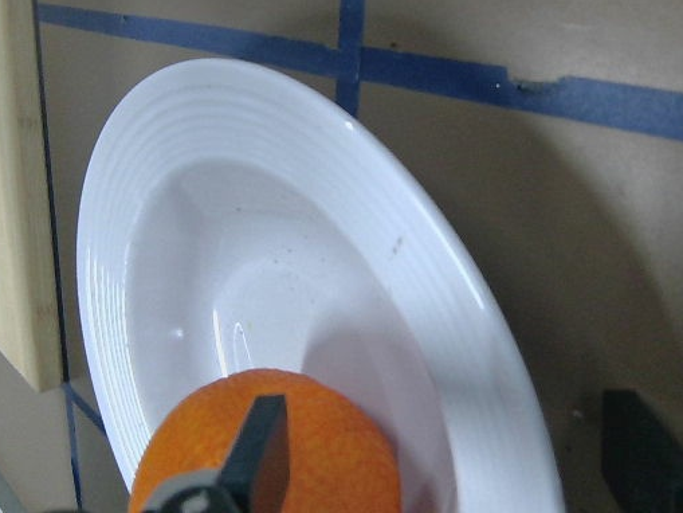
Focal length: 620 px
Self-check: in my camera frame, up or down to aim at the orange? Use a full sentence. Judging by the wrist camera, the tool tip reaches alignment with the orange by moving down.
what correction lines the end effector up with the white round plate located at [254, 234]? horizontal and vertical
Use a full sentence. To aim the arm at the white round plate, jog it 60mm to the left and 39mm up.
How far do I shift left or right to line up with the orange? Use a full sentence. Compared with the fingertips, the orange sits off to the side by 26mm to the left.
